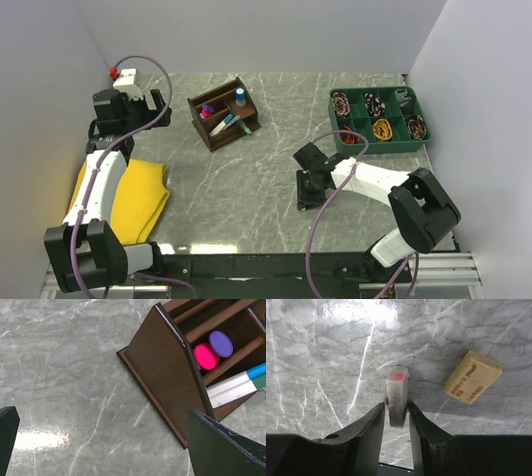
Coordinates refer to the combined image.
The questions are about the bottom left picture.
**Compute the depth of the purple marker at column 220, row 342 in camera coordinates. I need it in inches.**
About 10.2 inches.

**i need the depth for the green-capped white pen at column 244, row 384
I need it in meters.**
About 0.310 meters.

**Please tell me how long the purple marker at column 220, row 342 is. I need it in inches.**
About 1.0 inches.

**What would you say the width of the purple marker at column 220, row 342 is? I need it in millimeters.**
About 16 millimeters.

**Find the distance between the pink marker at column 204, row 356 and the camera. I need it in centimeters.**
About 27.9 centimeters.

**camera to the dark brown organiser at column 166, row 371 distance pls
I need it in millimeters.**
About 297 millimeters.

